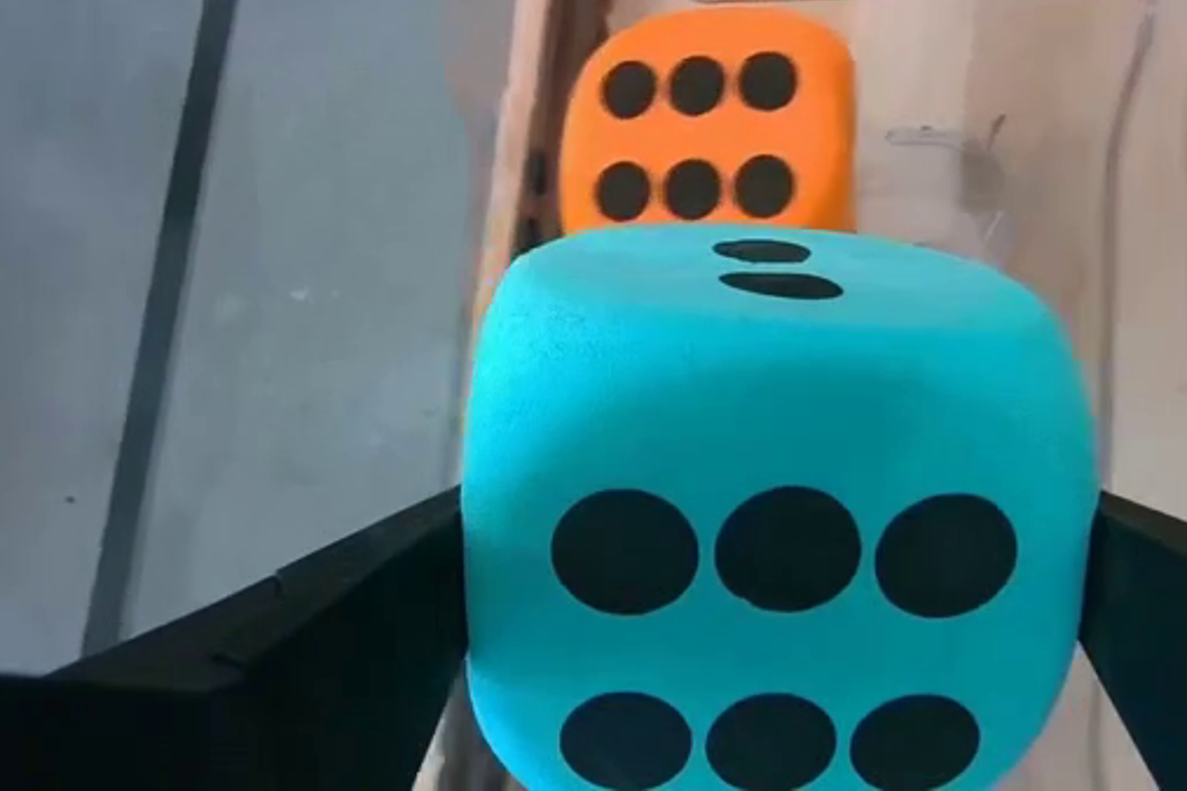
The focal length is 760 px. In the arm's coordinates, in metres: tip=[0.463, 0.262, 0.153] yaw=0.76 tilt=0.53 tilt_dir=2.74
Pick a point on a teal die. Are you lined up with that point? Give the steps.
Teal die: at (783, 483)
Going straight down, the gripper lands at: (774, 509)
Gap right in the picture ≈ 0.005 m
Gap up in the picture ≈ 0.004 m
Picture right, in the arm's axes = (cos(yaw), sin(yaw)) = (cos(0.76), sin(0.76)) = (0.725, 0.689)
Picture up, in the arm's axes = (-sin(yaw), cos(yaw)) = (-0.689, 0.725)
Move = gap right * picture right + gap up * picture up = 0.005 * (0.725, 0.689) + 0.004 * (-0.689, 0.725) = (0.001, 0.006) m
Goal = tip + move = (0.463, 0.262) + (0.001, 0.006) = (0.464, 0.268) m
Length of the move = sqrt(0.001^2 + 0.006^2) = 0.006 m
Lined up (within 0.02 m)? 0.006 < 0.02, so yes
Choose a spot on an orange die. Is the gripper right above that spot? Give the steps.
Orange die: at (710, 108)
Going straight down, the gripper lands at: (774, 509)
Gap right in the picture ≈ -0.027 m
Gap up in the picture ≈ 0.101 m
Picture right, in the arm's axes = (cos(yaw), sin(yaw)) = (cos(0.76), sin(0.76)) = (0.725, 0.689)
Picture up, in the arm's axes = (-sin(yaw), cos(yaw)) = (-0.689, 0.725)
Move = gap right * picture right + gap up * picture up = -0.027 * (0.725, 0.689) + 0.101 * (-0.689, 0.725) = (-0.089, 0.055) m
Goal = tip + move = (0.463, 0.262) + (-0.089, 0.055) = (0.374, 0.317) m
Length of the move = sqrt((-0.089)^2 + 0.055^2) = 0.105 m
Lined up (within 0.02 m)? 0.105 >= 0.02, so no
